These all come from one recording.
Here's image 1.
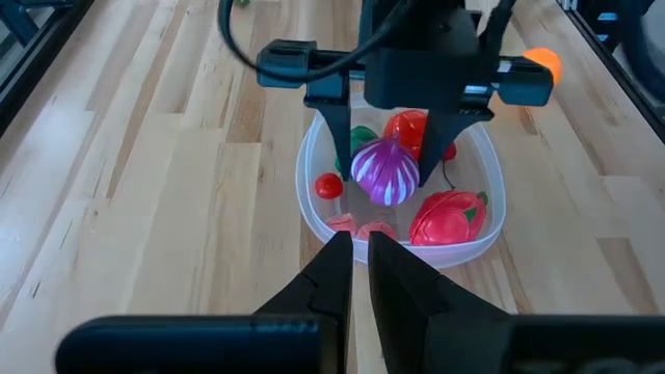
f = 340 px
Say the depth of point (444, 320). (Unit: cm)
5.5 cm from the camera.

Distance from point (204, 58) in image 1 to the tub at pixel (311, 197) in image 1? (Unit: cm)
Estimated: 26.3 cm.

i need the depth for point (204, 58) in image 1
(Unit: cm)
Its depth is about 43.9 cm.

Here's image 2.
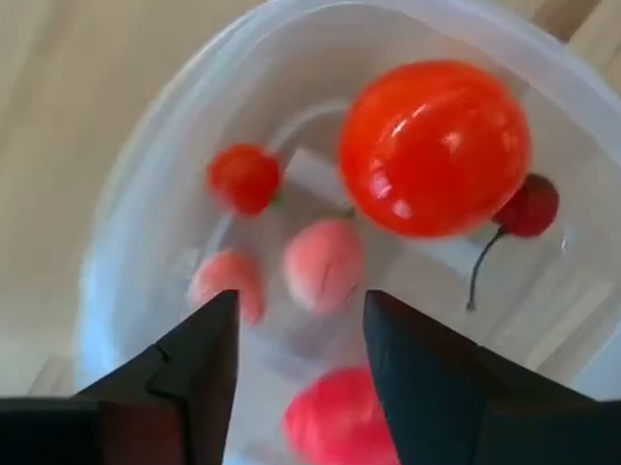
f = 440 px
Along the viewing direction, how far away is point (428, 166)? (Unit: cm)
The camera is 12.0 cm from point (428, 166).

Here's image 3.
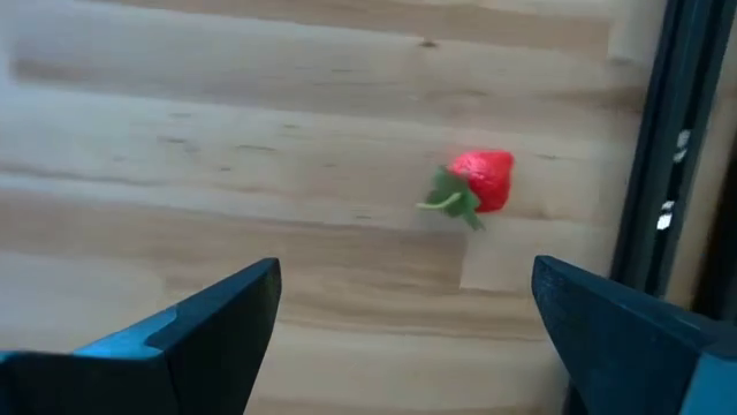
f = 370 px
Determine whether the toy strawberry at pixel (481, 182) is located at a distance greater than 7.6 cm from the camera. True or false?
True.

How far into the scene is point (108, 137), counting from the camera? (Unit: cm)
The depth is 19.4 cm.

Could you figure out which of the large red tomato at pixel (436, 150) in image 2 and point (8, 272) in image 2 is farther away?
Point (8, 272) in image 2 lies farther out.

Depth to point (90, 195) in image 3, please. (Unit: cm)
Around 19.9 cm.

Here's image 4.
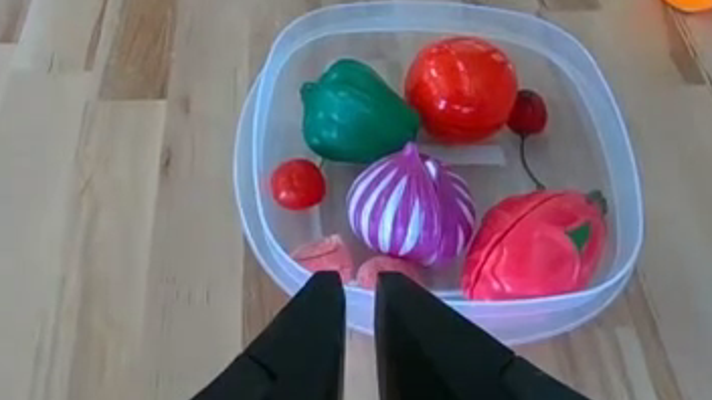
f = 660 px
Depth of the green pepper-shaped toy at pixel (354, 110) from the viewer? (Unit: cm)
30.8 cm from the camera.

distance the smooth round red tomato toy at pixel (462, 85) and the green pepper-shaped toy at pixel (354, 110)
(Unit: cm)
Just about 5.2 cm.

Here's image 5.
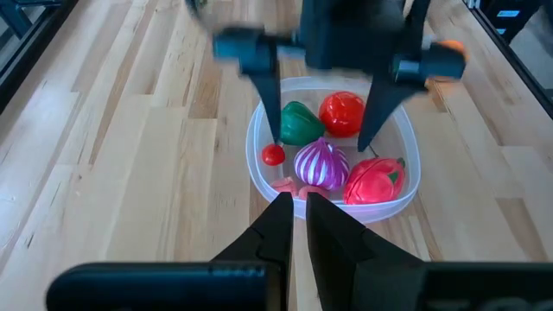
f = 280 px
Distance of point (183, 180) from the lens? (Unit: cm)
Estimated at 31.5 cm.

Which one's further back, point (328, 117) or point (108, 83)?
The farther one is point (108, 83).

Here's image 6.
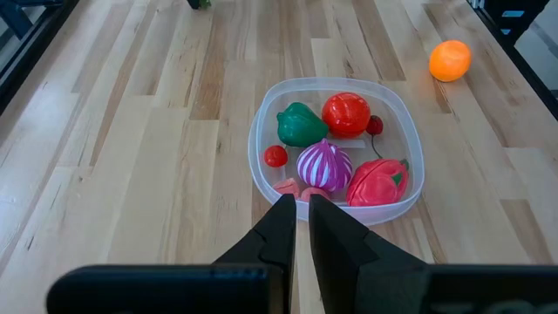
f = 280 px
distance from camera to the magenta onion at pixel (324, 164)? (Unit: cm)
Maybe 28.2 cm.

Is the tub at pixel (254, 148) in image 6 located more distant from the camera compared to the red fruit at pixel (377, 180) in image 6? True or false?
True.

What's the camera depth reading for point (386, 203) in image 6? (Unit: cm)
Roughly 26.6 cm.

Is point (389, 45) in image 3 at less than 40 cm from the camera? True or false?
True.

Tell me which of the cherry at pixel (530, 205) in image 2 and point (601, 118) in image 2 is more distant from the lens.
Point (601, 118) in image 2 is farther.

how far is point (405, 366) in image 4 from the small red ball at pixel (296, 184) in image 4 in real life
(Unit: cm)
Looks like 23.4 cm.

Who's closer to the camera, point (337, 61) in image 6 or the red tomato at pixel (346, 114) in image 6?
Closer: the red tomato at pixel (346, 114) in image 6

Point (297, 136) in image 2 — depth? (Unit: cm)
It's about 16.5 cm away.

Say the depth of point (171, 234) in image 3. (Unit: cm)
Around 20.5 cm.

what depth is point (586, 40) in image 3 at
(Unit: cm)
19.7 cm, roughly.

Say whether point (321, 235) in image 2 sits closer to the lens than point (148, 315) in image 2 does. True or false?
True.

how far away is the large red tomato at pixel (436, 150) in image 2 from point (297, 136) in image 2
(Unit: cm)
My estimate is 6.1 cm.

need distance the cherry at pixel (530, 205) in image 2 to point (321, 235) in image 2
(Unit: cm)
It's about 7.0 cm.

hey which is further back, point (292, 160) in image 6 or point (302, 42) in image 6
I'd go with point (302, 42) in image 6.

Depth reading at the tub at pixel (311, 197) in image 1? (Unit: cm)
31.9 cm, roughly.

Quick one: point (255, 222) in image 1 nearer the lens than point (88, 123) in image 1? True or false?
True.

